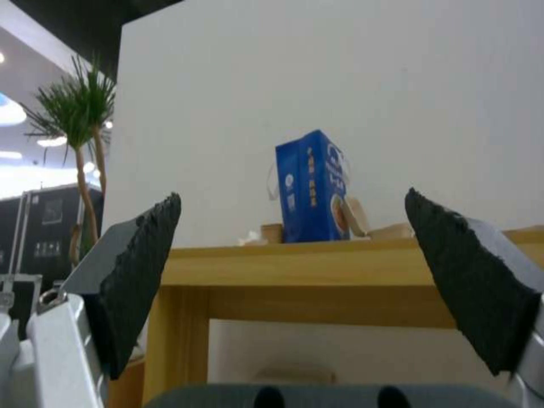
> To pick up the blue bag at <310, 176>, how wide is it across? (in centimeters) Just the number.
26.1
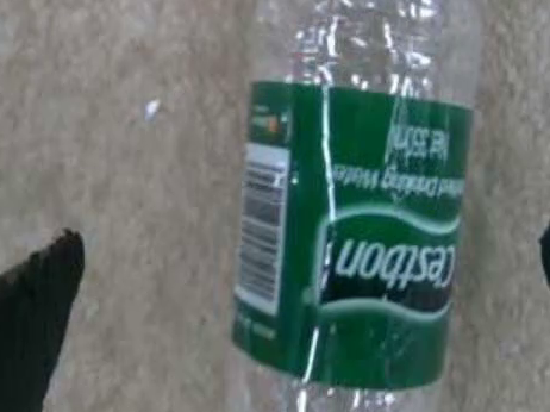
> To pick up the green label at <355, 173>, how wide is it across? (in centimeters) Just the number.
5.4
